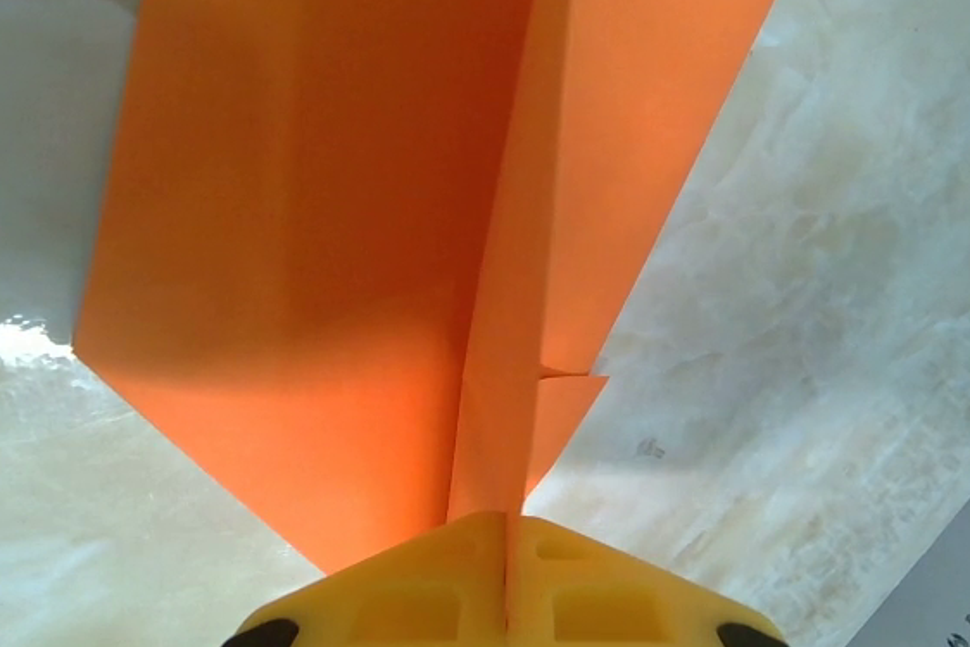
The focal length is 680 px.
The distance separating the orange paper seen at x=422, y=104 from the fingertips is 6 centimetres.
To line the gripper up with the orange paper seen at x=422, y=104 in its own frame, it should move 1 centimetre to the left and 6 centimetres up.
